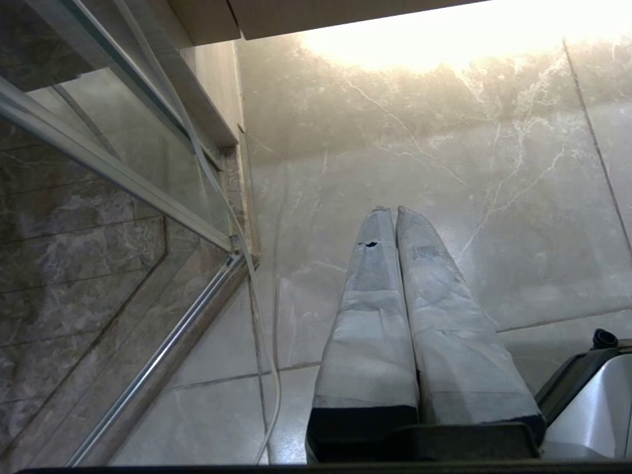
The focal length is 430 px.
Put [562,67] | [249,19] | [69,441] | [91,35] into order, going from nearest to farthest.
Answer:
1. [91,35]
2. [249,19]
3. [69,441]
4. [562,67]

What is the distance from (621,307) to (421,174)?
373mm

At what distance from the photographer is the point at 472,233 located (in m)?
0.648

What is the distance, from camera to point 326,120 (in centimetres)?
71.3

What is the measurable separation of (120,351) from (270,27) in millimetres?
480

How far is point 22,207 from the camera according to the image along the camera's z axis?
70.7cm

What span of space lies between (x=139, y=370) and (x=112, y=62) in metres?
0.410

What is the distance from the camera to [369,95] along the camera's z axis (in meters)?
0.716

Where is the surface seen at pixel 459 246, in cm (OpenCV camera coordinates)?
(22.3, 1.4, 64.4)

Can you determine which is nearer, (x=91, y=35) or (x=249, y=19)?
(x=91, y=35)

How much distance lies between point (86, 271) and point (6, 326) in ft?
0.437

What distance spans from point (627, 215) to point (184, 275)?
0.696 m

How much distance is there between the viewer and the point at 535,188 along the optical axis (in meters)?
0.653

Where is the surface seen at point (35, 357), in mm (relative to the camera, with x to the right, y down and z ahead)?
(-398, 173, 643)

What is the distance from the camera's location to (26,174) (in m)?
0.721

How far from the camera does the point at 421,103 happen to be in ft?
2.306

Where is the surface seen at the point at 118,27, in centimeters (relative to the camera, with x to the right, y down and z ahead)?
(-17.8, -19.1, 40.8)

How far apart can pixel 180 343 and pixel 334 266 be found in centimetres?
24.5

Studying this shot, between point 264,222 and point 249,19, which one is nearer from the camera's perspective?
point 249,19

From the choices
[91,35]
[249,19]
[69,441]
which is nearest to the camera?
[91,35]

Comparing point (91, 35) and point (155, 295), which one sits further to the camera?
point (155, 295)

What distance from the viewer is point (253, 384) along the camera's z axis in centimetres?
61.9

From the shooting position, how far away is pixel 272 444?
1.961 ft
